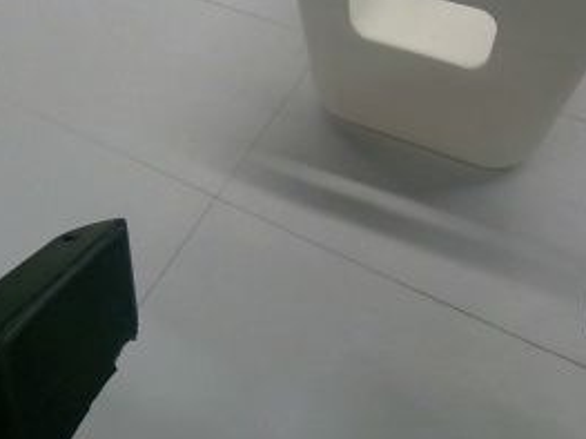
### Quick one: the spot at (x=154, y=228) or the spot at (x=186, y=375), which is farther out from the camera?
I think the spot at (x=154, y=228).

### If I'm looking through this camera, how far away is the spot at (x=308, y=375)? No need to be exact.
Somewhere near 156 millimeters.

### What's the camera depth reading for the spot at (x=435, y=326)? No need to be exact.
Depth: 158 millimeters.

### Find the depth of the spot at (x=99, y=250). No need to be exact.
Roughly 81 millimeters.

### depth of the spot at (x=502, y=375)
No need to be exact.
It's about 149 millimeters away.

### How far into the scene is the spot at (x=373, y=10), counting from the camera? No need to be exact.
About 218 millimeters.

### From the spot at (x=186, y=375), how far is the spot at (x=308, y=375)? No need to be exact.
Approximately 40 millimeters.

